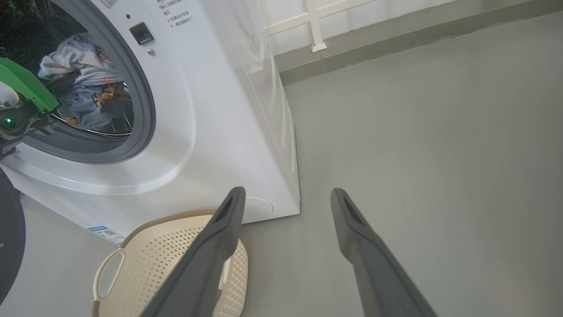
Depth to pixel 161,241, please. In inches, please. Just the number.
20.0
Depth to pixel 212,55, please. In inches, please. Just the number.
10.3
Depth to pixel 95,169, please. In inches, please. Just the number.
16.8
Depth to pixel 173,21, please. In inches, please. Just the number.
9.3
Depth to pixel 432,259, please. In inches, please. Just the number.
14.2
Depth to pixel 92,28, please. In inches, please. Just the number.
9.8
